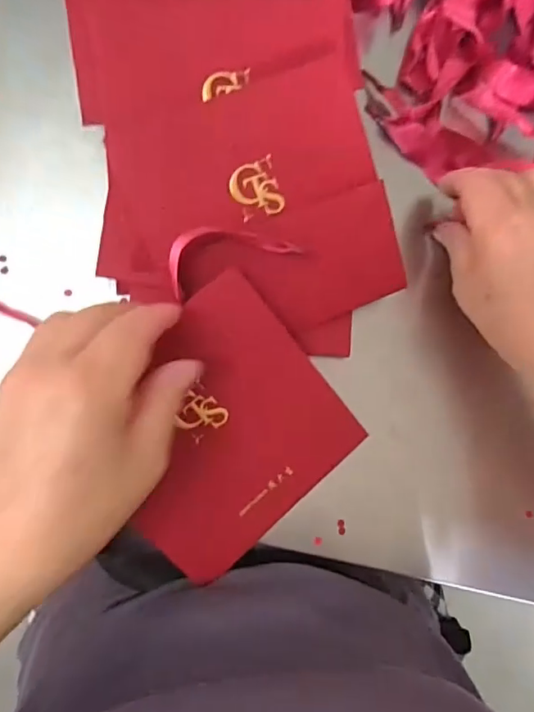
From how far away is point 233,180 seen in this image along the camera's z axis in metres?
0.28

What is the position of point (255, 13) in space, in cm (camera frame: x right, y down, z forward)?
(-0.7, -19.8, 28.6)

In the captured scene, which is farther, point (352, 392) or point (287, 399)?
point (352, 392)

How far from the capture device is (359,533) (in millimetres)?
335

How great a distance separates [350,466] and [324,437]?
0.05 metres

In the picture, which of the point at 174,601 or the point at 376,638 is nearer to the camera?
the point at 376,638

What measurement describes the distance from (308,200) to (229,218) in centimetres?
4.7

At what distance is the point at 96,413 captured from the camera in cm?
19.5

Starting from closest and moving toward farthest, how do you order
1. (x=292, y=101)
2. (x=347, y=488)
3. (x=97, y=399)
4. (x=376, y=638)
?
1. (x=97, y=399)
2. (x=376, y=638)
3. (x=292, y=101)
4. (x=347, y=488)

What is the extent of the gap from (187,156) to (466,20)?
0.20m

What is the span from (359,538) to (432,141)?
0.911 feet

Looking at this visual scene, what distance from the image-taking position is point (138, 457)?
0.693 ft

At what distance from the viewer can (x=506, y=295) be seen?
0.28 m

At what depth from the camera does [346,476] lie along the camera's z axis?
0.34m

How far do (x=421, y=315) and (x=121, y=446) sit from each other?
0.806ft

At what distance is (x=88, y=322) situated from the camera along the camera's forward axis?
22.0 cm

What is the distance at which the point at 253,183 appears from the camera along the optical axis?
0.921 feet

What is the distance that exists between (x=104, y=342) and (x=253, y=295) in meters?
0.10

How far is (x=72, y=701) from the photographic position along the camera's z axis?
0.25 meters

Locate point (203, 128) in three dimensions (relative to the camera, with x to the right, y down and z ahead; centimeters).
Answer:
(-3.6, -12.8, 27.9)

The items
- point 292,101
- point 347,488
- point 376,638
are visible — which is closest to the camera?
point 376,638

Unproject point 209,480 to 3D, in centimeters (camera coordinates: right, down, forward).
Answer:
(-3.4, 7.4, 29.4)

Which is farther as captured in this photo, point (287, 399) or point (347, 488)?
point (347, 488)
